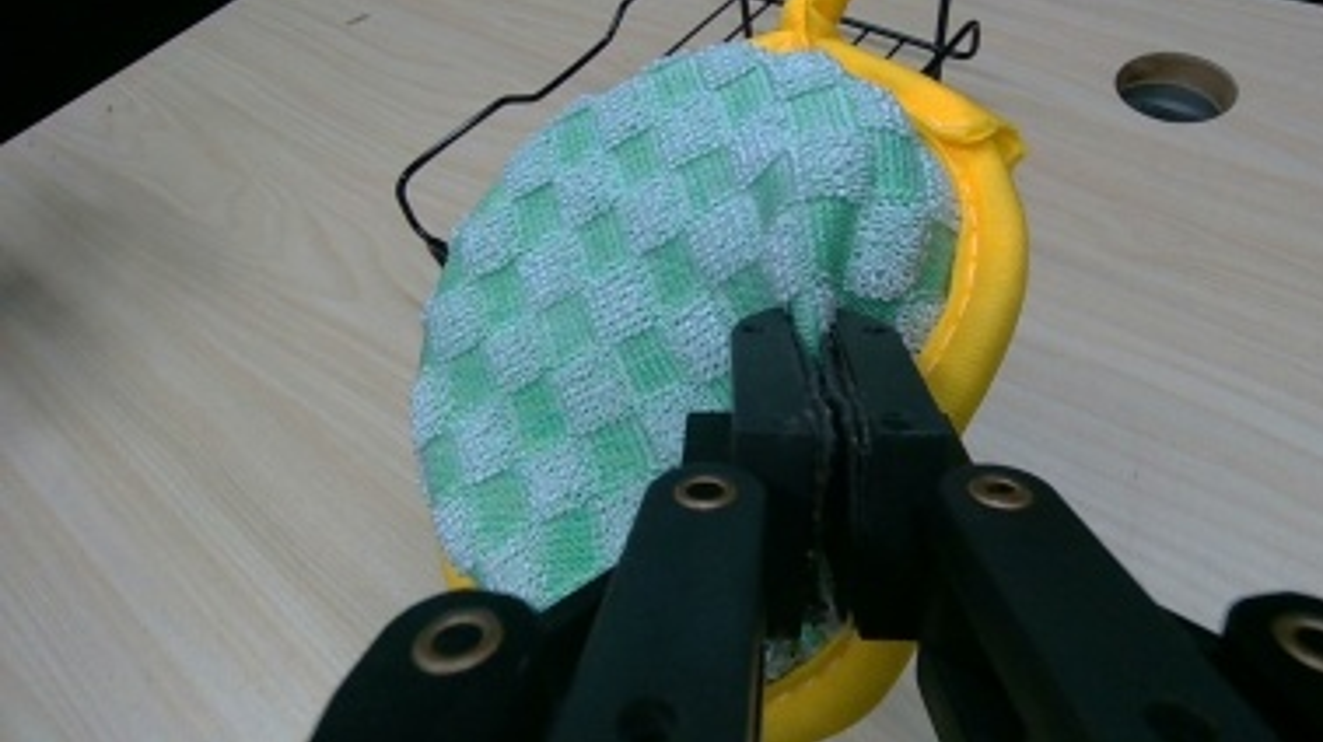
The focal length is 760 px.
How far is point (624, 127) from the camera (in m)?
0.146
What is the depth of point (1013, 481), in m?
0.073
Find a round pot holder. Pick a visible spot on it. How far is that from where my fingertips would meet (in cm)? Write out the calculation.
Where the fingertips would meet: pixel (800, 369), depth ≈ 11.2 cm
Round pot holder: pixel (782, 176), depth ≈ 11.5 cm
Ahead = object depth - fingertip depth = 11.5 - 11.2 = 0.3 cm
Right of the fingertips ≈ -0.3 cm
Down from the fingertips ≈ -2.9 cm
Total distance = sqrt(ahead^2 + right^2 + down^2) = sqrt(0.3^2 + (-0.3)^2 + (-2.9)^2) = 2.9 cm
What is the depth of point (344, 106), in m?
0.418
